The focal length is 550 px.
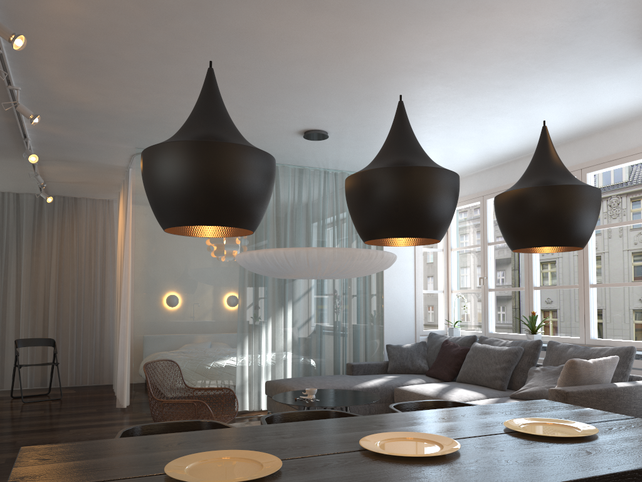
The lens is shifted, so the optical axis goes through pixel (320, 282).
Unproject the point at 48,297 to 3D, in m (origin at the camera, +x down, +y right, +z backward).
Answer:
(0.21, -3.87, -7.87)

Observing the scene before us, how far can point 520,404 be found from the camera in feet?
9.32

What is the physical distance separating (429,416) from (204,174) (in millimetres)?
1581

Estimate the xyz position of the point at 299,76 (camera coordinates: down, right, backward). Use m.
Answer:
(-1.44, -0.15, -3.88)

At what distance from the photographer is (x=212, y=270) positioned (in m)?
5.87

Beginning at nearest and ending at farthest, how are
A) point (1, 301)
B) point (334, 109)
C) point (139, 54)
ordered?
point (139, 54), point (334, 109), point (1, 301)

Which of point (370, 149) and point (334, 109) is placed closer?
point (334, 109)

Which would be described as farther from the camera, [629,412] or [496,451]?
[629,412]

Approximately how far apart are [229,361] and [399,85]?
332cm

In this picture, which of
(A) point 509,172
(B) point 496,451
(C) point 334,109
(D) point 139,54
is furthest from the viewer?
(A) point 509,172

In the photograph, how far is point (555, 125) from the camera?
16.2 feet

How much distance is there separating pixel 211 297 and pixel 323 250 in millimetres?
1935

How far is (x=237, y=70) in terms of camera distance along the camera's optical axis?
12.4ft

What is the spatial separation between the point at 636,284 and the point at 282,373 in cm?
356

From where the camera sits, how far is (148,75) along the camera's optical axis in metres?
3.86

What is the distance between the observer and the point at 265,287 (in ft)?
20.0

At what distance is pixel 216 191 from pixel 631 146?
4.47 meters

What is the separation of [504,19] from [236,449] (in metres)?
2.71

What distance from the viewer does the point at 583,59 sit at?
3617 mm

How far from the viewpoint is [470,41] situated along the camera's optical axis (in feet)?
11.0

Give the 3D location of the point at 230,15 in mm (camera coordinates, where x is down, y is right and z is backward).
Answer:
(-1477, -501, -3065)

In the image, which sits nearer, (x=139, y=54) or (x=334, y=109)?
(x=139, y=54)

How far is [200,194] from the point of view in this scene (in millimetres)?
1547
